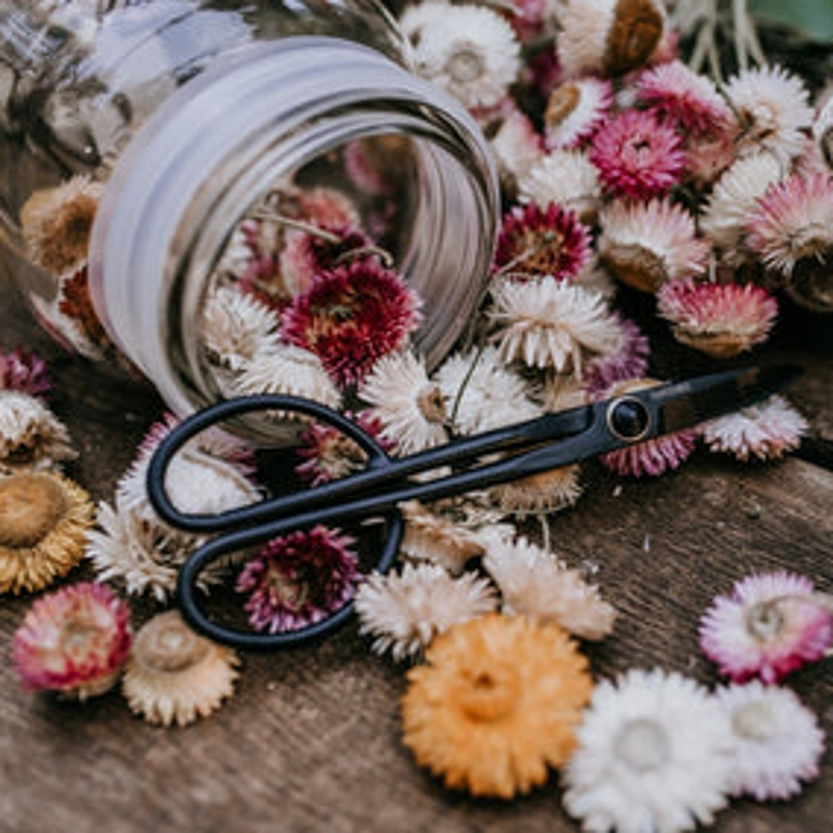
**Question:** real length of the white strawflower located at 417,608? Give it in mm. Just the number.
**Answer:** 31

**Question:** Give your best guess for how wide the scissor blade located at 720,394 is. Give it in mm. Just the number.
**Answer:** 10

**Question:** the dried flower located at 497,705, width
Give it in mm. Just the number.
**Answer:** 41

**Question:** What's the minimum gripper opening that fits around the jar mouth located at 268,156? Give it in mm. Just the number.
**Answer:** 83

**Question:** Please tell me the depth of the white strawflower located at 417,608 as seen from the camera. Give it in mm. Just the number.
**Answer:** 396

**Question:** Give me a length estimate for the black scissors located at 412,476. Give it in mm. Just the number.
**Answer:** 158

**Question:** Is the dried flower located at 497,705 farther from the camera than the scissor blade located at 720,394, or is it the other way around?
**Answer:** scissor blade

